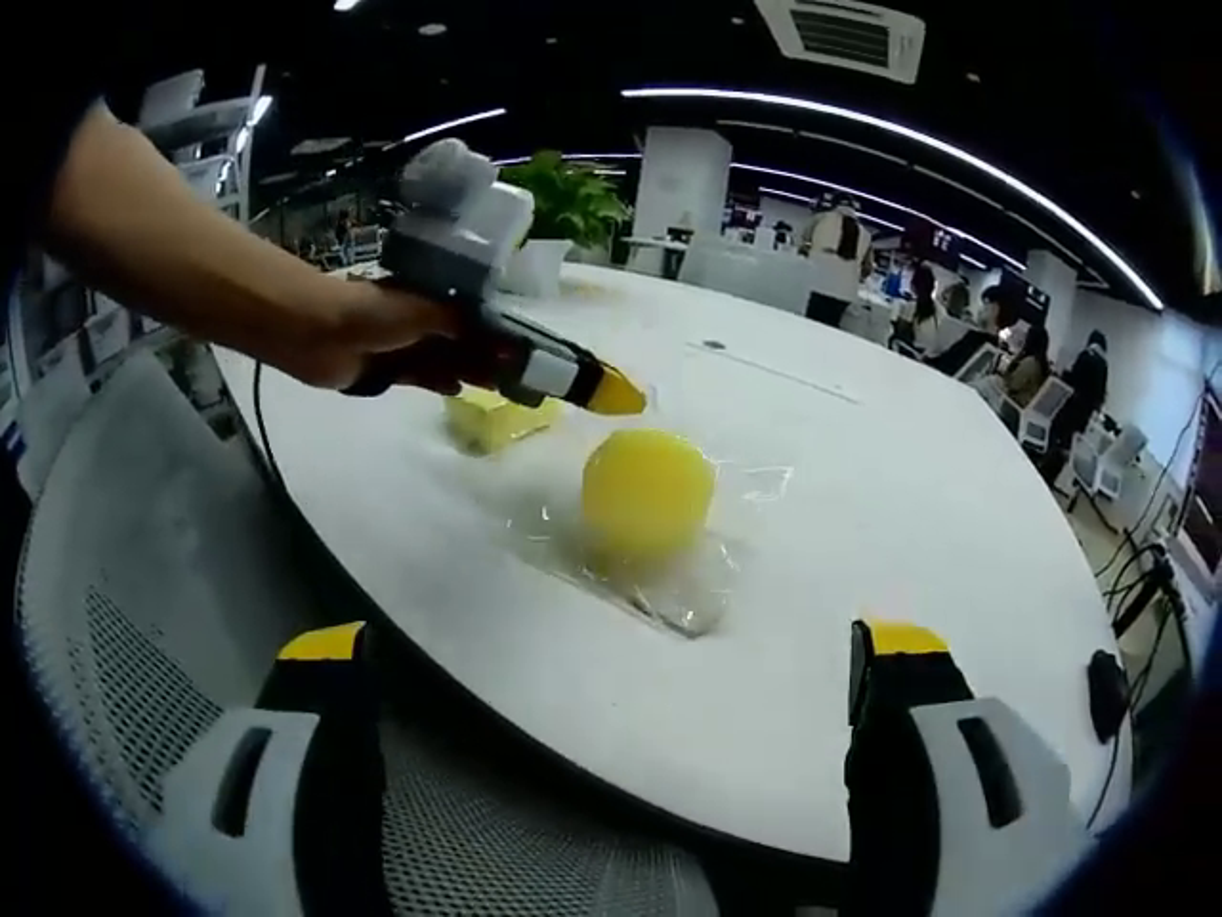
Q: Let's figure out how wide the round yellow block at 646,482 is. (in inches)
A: 3.1 inches
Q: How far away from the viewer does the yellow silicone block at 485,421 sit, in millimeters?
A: 307 millimeters
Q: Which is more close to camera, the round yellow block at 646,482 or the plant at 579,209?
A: The round yellow block
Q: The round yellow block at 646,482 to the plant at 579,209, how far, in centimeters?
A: 71.5 centimeters
